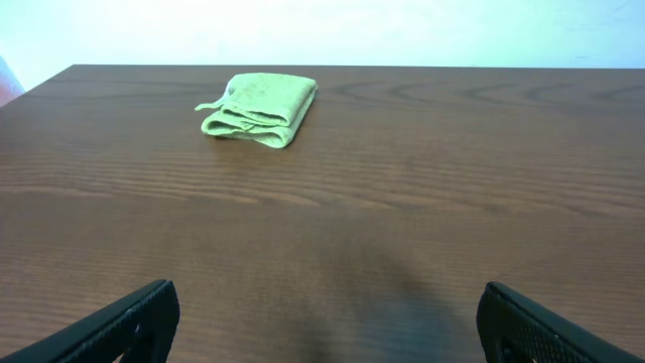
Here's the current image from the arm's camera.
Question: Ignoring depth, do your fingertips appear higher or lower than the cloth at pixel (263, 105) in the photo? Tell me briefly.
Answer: The fingertips are lower in the photo.

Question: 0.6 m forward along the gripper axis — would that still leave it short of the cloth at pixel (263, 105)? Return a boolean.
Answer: false

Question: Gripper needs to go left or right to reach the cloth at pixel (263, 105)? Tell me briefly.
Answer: The cloth at pixel (263, 105)? left.

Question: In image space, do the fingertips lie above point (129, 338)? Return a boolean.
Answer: True.

